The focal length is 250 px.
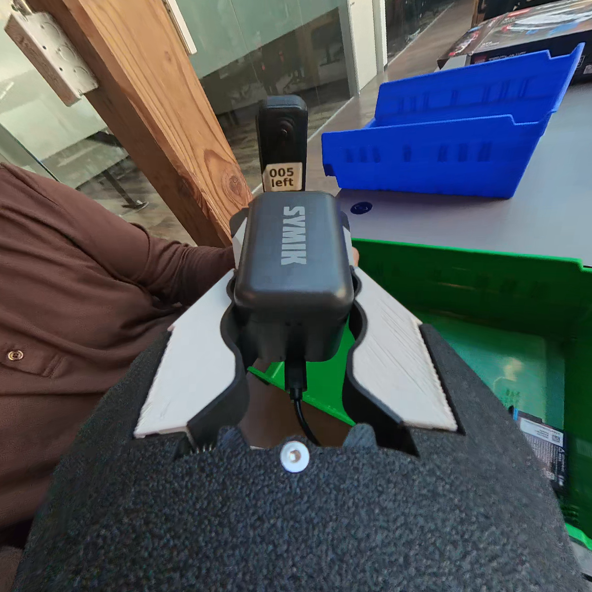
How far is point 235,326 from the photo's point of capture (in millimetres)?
104

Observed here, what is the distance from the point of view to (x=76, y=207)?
1.147 feet

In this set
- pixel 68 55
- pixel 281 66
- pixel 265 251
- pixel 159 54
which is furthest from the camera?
pixel 281 66

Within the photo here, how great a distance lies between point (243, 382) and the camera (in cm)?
7.8

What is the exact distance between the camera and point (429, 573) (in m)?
0.038

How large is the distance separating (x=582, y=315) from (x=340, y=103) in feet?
14.113

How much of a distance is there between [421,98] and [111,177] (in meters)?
3.924

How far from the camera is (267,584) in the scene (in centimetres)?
3.7

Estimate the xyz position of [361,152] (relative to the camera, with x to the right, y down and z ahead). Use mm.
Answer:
(103, -227, 394)

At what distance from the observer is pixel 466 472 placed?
0.174 feet

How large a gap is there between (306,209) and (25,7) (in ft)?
2.285

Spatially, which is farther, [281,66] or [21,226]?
[281,66]

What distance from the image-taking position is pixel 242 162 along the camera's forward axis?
329.5 cm

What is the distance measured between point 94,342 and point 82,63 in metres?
0.529

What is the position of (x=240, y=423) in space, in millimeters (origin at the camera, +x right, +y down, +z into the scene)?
(-73, 166, 332)

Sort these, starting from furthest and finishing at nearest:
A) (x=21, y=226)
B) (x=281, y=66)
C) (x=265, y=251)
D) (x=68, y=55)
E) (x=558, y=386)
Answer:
1. (x=281, y=66)
2. (x=68, y=55)
3. (x=21, y=226)
4. (x=558, y=386)
5. (x=265, y=251)

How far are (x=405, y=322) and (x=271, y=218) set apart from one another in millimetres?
72

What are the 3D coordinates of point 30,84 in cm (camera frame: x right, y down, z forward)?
(-180.5, -143.9, 171.2)

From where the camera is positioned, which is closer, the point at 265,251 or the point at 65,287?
the point at 265,251

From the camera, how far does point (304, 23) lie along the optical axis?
2.590 meters

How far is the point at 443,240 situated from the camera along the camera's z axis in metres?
0.323

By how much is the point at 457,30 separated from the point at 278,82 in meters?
3.445

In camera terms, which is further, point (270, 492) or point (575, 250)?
point (575, 250)
